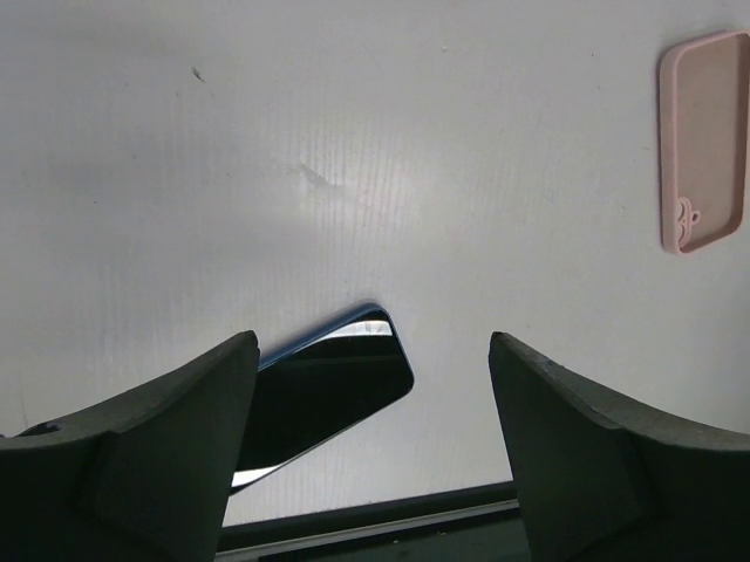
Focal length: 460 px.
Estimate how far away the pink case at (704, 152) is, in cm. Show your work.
Real size ≈ 14.9 cm
Edge pixels: (704, 38), (704, 245)
Size in the image = 245 - 38 = 207 px
Depth = focal length × real size / size in the image = 460 × 14.9 / 207 = 33.1 cm
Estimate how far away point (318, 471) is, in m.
0.309
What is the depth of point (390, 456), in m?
0.324
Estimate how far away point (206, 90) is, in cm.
22.8
